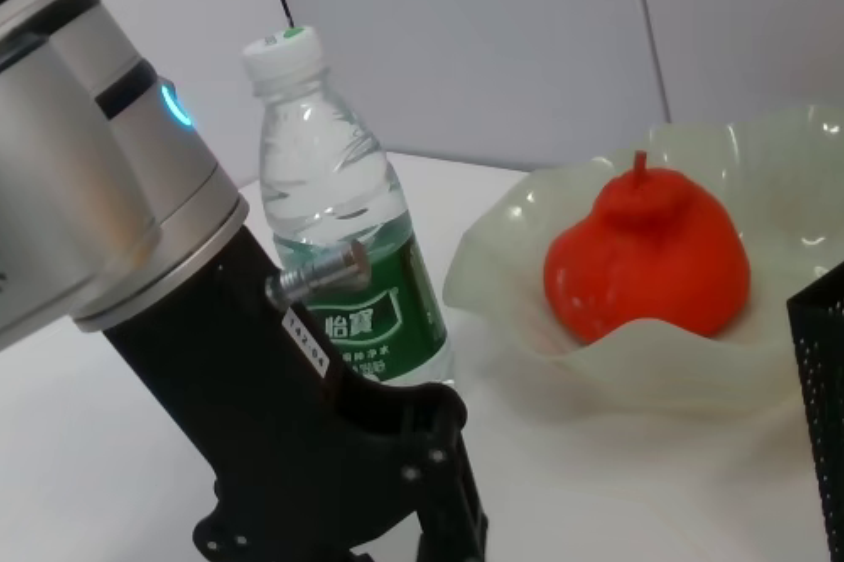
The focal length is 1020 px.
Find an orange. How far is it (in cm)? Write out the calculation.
Position in the image: (643, 262)
Edges: (589, 214), (714, 335)
Apparent size = sqrt((714 - 589)^2 + (335 - 214)^2) = 174 px
Actual size ≈ 7.2 cm
Distance from the camera = focal length * actual size / apparent size = 1020 * 7.2 / 174 = 42.2 cm
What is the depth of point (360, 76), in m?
0.850
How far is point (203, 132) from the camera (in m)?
0.886
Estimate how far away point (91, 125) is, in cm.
20.6
